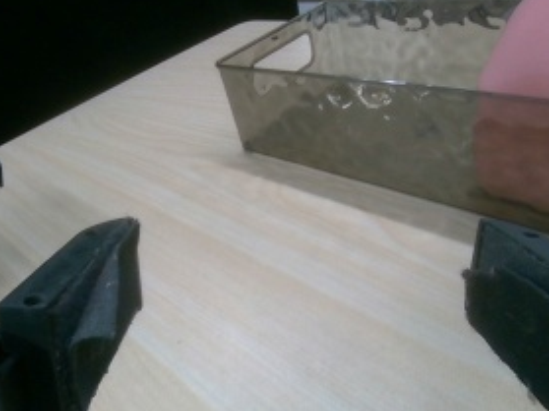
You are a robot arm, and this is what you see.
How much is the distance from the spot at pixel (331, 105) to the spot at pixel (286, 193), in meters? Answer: 0.07 meters
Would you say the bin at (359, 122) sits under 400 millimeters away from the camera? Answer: yes
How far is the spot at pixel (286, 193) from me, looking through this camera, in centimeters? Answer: 31 centimeters
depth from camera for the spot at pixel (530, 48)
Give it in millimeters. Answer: 195 millimeters
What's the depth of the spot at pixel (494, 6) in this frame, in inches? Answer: 13 inches
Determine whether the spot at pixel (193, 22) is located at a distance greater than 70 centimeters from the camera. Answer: yes
